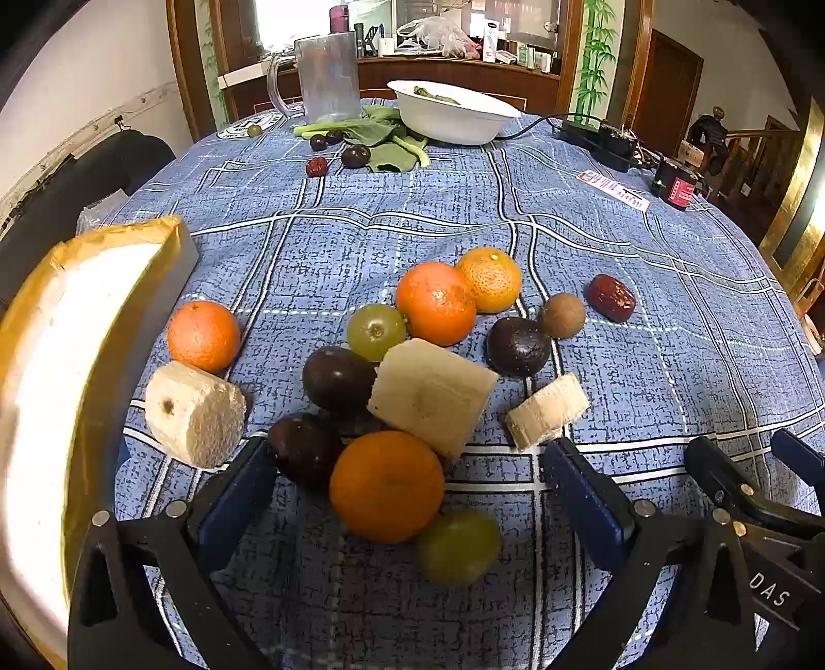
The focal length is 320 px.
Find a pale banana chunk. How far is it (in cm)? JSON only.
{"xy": [431, 395], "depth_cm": 9.4}
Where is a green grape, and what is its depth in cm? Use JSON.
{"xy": [458, 548], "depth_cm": 7.7}
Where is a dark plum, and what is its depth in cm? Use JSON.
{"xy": [304, 449], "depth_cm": 9.2}
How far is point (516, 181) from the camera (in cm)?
23.9
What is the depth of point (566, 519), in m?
0.094
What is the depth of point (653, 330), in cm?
14.7
